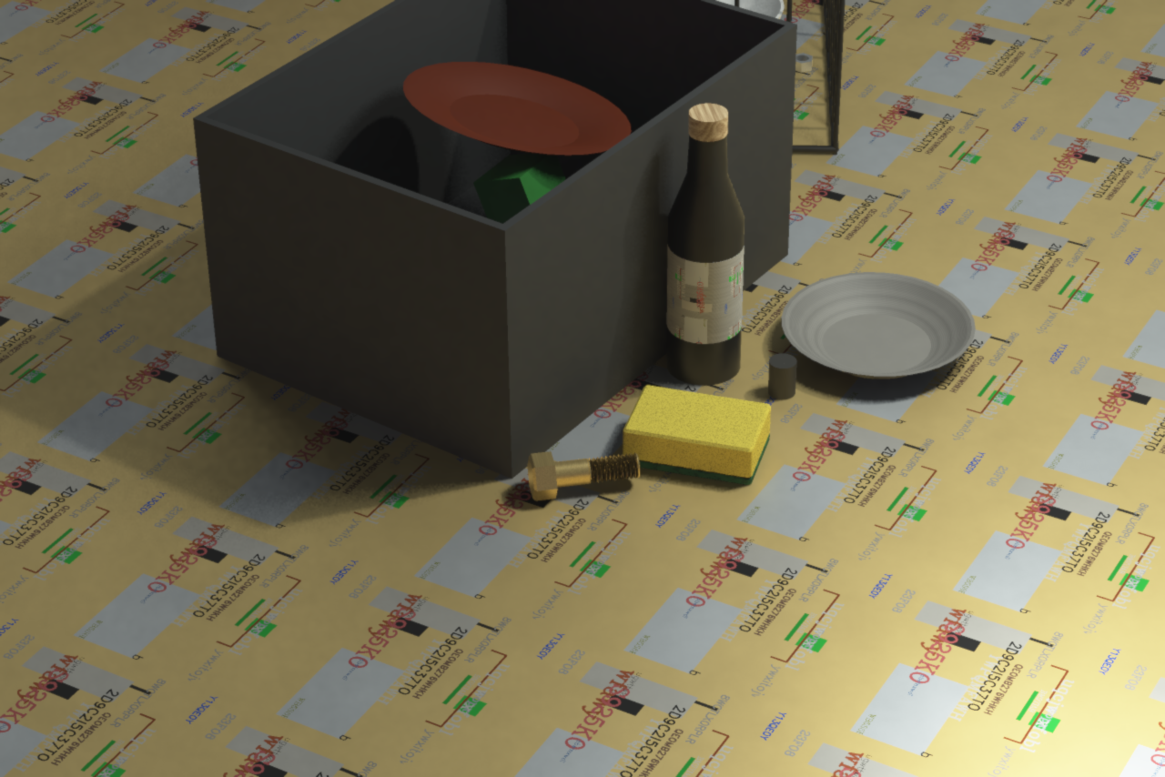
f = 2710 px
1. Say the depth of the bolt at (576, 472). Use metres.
2.04m.
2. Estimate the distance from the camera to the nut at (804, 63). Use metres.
2.61m.
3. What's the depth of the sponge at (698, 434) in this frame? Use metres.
2.06m.
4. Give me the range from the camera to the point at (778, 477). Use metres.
2.07m.
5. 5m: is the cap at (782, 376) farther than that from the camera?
No.
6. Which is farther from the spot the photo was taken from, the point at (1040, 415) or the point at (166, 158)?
The point at (166, 158).
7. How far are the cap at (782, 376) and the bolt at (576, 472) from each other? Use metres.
0.21m.
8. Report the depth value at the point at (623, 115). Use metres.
2.25m.
